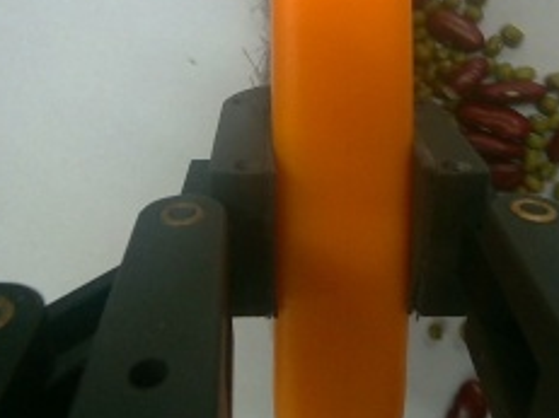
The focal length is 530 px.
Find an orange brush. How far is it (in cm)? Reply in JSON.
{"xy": [339, 30], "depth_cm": 7.6}
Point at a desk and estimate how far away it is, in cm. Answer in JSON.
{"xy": [15, 90], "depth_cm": 19.2}
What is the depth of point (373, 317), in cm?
8.2
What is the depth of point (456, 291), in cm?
8.0
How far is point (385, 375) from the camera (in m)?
0.08
